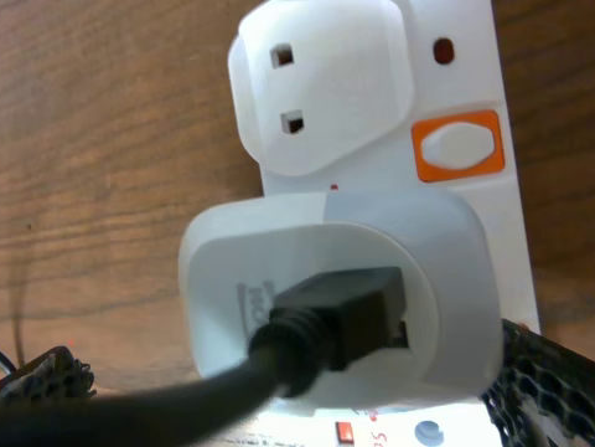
Q1. how to center the jaws on the white adapter at 267,241? left or right, up or down, how much
A rough figure will do.
A1. The offset is 0 centimeters to the right and 3 centimeters up.

Q2. To center the black connector at 336,314 on the gripper's axis, what sideways and vertical motion is required? A rough figure will do.
A2. Go 1 centimeter to the right and 4 centimeters up.

Q3. From this vantage point, how far off is the white adapter at 267,241? A rough figure will do.
A3. It's about 8 centimeters away.

